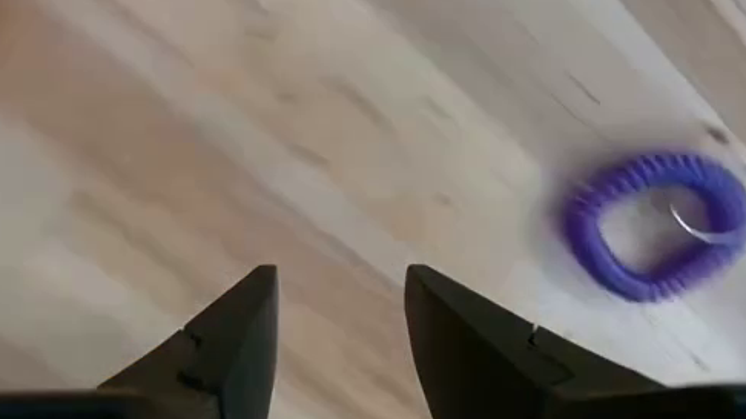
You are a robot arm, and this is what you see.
If I flick the purple spring keychain sideways toward whichever left-or-right border of the image is farthest, does it go left or right?
1: right
2: left
2: left
To come at the purple spring keychain from its side facing away from the gripper, should you approach it from its left or right, in the camera's view?
1: left
2: right
2: right
